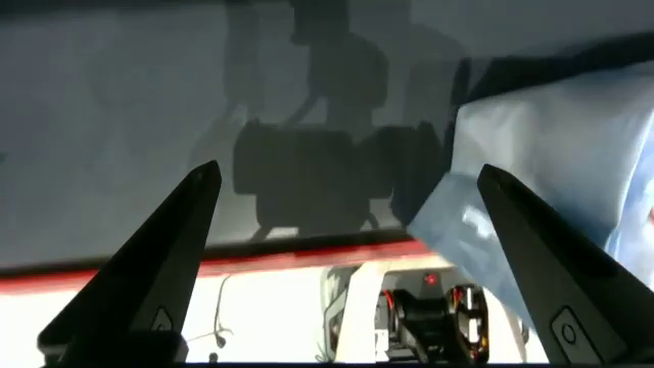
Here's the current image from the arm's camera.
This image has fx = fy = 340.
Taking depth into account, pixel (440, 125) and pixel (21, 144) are 0.229 metres apart.
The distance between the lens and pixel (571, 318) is 0.079 metres.
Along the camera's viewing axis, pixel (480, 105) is 0.174 metres out.
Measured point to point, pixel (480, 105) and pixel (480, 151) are 0.027 metres apart.
